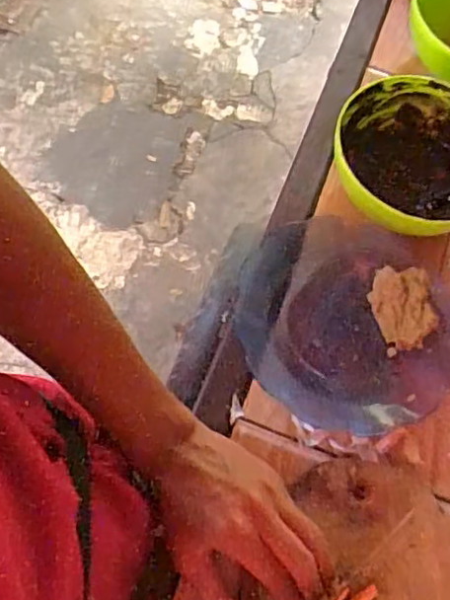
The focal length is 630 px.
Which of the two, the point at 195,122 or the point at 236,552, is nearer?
the point at 236,552

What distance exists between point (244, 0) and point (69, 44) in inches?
22.28

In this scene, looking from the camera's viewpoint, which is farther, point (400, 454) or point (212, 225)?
point (212, 225)

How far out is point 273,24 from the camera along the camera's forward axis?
1809mm

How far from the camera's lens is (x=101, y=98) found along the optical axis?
1674 millimetres

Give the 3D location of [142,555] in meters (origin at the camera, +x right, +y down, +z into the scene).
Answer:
(-0.056, 0.172, 0.444)

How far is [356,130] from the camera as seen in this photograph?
593mm

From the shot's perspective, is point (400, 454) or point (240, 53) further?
point (240, 53)

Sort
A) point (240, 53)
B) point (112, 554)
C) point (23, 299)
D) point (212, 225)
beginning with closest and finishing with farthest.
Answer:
1. point (23, 299)
2. point (112, 554)
3. point (212, 225)
4. point (240, 53)

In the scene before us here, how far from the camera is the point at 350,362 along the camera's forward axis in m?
0.523

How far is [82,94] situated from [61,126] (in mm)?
115

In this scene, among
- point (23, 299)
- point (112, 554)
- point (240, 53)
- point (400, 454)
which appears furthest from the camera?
point (240, 53)

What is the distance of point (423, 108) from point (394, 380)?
261mm

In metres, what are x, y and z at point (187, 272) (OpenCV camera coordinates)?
(-0.089, -0.066, 1.485)

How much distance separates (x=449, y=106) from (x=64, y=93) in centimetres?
133.7

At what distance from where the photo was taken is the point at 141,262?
4.907 ft

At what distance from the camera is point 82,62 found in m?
1.717

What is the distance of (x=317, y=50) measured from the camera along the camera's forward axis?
1742mm

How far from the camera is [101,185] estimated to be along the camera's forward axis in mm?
1564

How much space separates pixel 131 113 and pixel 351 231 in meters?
1.253

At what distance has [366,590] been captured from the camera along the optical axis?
44.9 cm

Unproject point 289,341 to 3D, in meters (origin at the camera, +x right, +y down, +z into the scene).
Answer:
(0.053, 0.034, 0.521)

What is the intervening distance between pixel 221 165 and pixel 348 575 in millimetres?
1275
